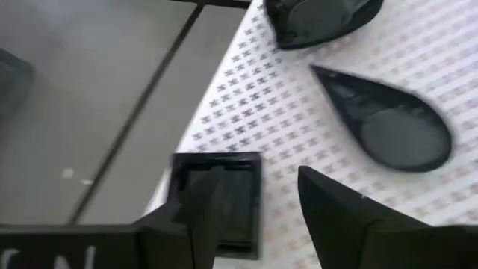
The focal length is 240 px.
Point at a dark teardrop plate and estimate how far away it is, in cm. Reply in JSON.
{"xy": [399, 130], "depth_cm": 14.9}
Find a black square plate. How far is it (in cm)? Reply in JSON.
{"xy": [237, 246], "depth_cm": 14.5}
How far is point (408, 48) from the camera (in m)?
0.179
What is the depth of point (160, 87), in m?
1.540
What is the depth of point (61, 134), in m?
1.589
